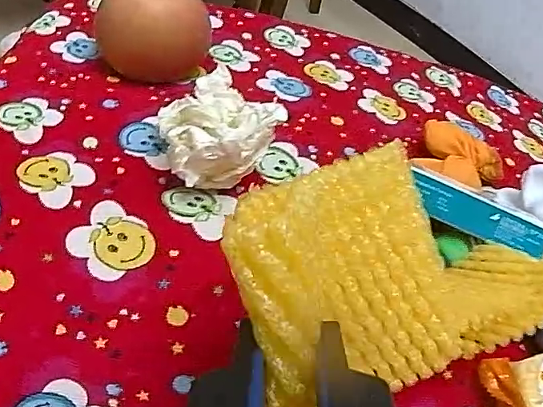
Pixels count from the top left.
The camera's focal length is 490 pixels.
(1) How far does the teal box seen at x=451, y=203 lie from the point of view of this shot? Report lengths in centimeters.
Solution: It's roughly 23.9 centimeters from the lens.
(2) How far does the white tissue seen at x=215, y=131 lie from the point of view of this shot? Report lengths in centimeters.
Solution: It's roughly 21.7 centimeters from the lens.
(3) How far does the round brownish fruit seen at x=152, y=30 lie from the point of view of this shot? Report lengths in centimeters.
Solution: It's roughly 26.8 centimeters from the lens.
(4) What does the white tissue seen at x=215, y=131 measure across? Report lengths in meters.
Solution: Approximately 0.048 meters.
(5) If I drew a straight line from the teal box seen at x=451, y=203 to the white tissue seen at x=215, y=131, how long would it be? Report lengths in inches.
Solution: approx 4.7 inches
